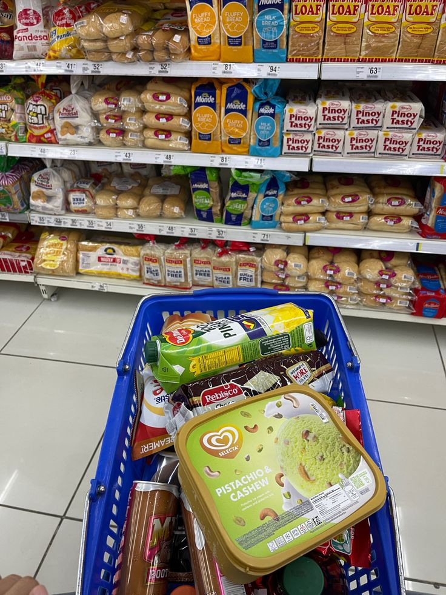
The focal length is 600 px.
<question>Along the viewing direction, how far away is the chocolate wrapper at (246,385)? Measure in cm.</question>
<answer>70.7</answer>
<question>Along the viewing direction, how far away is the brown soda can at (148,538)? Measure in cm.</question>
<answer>62.9</answer>
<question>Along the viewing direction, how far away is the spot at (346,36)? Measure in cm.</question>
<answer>95.9</answer>
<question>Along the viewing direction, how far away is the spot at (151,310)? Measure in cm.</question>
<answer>85.9</answer>
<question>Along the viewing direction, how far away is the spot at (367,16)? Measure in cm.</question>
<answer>93.7</answer>
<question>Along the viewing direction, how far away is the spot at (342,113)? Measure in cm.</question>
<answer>104.8</answer>
